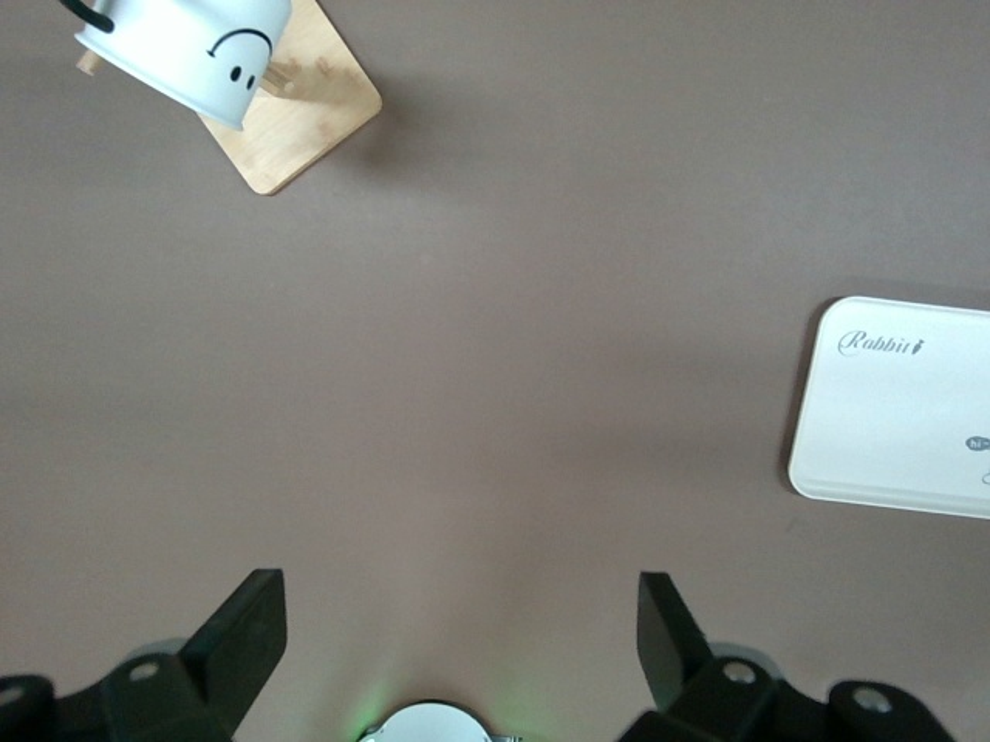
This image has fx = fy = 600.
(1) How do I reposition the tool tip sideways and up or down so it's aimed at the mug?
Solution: 156 millimeters to the left and 228 millimeters up.
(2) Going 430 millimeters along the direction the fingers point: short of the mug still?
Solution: No.
